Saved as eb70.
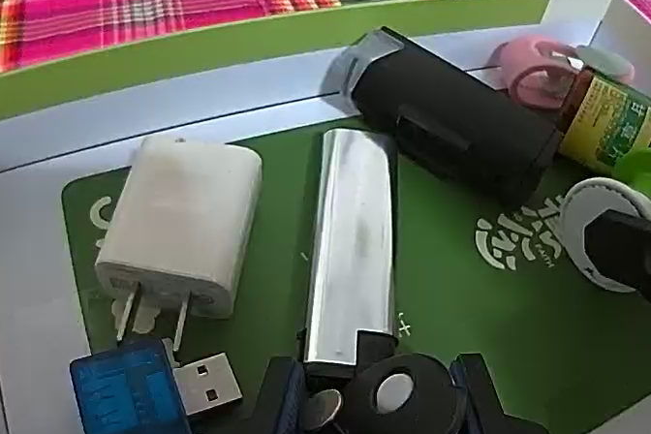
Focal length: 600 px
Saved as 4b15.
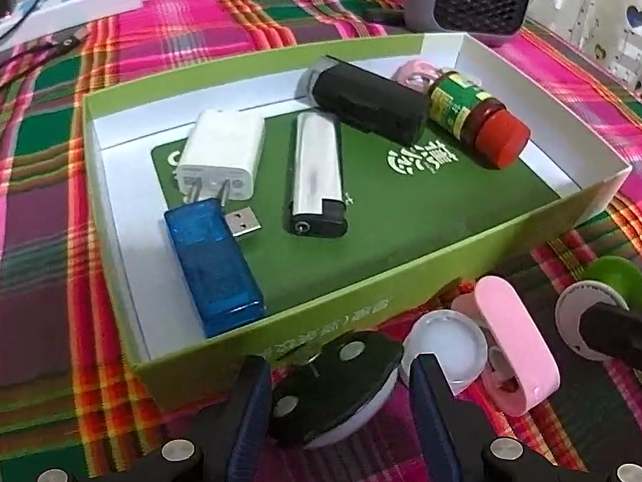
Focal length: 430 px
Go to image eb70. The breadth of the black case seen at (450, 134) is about 3.0 centimetres.
